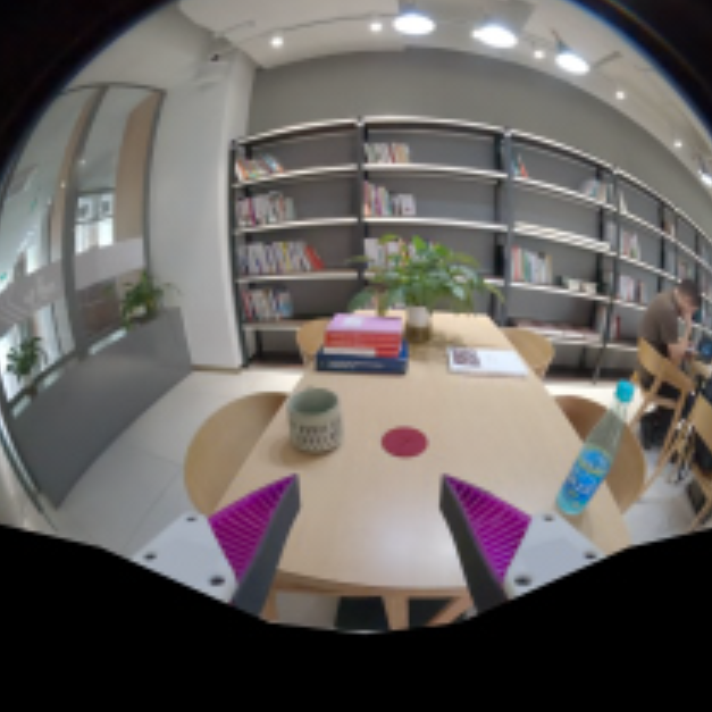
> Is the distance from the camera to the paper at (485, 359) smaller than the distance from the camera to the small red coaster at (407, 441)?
no
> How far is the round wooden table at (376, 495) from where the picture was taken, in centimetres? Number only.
42.9
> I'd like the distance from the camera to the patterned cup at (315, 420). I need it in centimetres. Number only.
48.9
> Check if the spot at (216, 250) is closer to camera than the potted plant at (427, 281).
no
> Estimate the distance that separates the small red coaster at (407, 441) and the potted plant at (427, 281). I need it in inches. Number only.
19.5
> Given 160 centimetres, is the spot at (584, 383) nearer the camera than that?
no
